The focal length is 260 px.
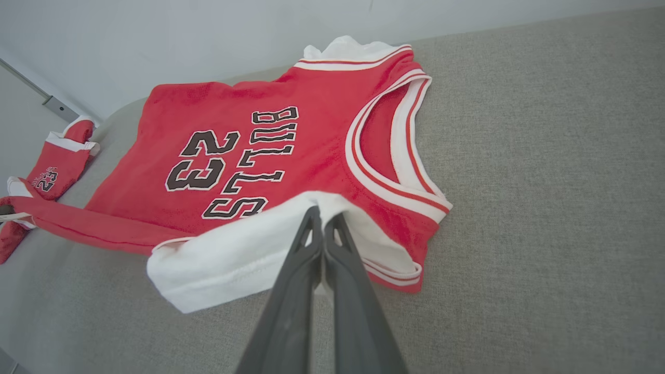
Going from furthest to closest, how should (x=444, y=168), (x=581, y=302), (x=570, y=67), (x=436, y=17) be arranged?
(x=436, y=17)
(x=570, y=67)
(x=444, y=168)
(x=581, y=302)

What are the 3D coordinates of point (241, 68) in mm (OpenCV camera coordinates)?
(-203, -266, 578)

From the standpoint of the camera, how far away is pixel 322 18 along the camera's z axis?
1.480 feet

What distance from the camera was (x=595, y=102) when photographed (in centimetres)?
18.5

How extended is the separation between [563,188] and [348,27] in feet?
1.403

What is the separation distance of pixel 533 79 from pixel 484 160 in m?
0.102

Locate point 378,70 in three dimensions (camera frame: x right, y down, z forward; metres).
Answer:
(0.051, -0.124, 0.275)

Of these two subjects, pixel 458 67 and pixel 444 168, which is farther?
pixel 458 67

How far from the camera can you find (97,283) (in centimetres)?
25.2

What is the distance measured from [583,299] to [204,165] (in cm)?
32.2

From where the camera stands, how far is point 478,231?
0.524 ft

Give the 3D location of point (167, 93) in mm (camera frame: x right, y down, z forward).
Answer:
(-239, -135, 368)

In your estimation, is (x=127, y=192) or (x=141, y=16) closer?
(x=127, y=192)

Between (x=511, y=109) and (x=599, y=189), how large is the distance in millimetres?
84

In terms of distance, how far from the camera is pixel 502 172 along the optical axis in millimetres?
175

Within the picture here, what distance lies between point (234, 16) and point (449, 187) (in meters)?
0.519

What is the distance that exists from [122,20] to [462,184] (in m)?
0.753

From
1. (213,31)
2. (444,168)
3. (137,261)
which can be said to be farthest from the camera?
(213,31)

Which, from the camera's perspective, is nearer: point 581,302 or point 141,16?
point 581,302

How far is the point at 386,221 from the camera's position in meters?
0.179

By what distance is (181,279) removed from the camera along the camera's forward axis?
0.131 meters

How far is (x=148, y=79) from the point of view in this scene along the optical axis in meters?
0.672

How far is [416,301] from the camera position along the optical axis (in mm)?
152
